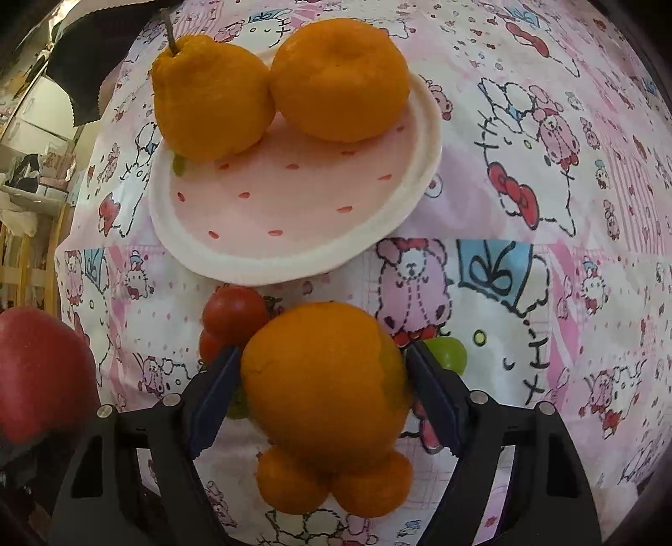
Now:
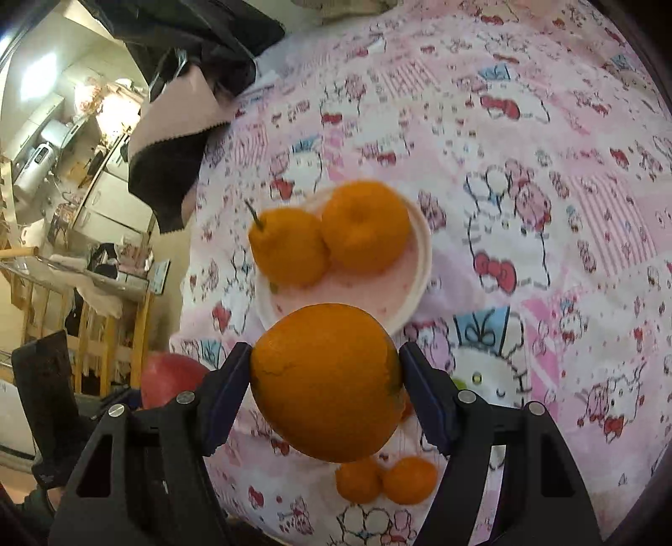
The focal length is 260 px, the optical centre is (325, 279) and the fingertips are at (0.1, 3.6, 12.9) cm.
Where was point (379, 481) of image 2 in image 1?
[325, 478]
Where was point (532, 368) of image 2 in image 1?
[553, 335]
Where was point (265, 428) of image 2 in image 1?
[155, 384]
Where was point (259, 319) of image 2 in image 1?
[150, 213]
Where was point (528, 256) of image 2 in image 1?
[552, 191]
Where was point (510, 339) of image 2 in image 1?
[531, 290]
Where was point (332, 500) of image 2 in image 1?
[256, 491]
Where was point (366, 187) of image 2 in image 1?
[352, 22]
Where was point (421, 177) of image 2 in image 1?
[423, 60]
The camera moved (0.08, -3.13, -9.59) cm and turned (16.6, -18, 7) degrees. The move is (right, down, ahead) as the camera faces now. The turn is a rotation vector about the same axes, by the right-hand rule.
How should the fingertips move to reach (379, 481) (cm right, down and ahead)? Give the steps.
Same point in image 1: (325, 478)
Lens distortion: noticeable, but triangulation still works here
Without the rotation = (325, 478) rotated by (-16.6, 18, -7) degrees = (469, 657)
Disparity in y = 657 - 481 = 176 px
Pixels from centre = 657 - 279 = 378 px
Depth = (focal length · move down - pixels from centre · move ahead) / disparity = (260 · (-3.13) - 378 · (-9.59)) / 176 = (-813.8 - (-3625.02)) / 176 = 2811.22 / 176 = 16.0 cm
Right of the camera ≈ 4.3 cm
Down from the camera ≈ 16.5 cm
Offset = (right, down, depth) - fingertips = (4.3, 16.5, 16.0) - (0.1, 3.6, 12.9) = (4.2, 12.9, 3.1) cm
Would the fingertips close on that exact spot? no
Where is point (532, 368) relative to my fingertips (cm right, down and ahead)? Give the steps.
Same point in image 1: (553, 335)
Lens distortion: too large to triangulate
Depth ≈ 14.4 cm
Right of the camera ≈ 16.0 cm
Down from the camera ≈ 6.9 cm
Offset = (right, down, depth) - fingertips = (16.0, 6.9, 14.4) - (0.1, 3.6, 12.9) = (15.9, 3.3, 1.5) cm
Would the fingertips close on that exact spot? no
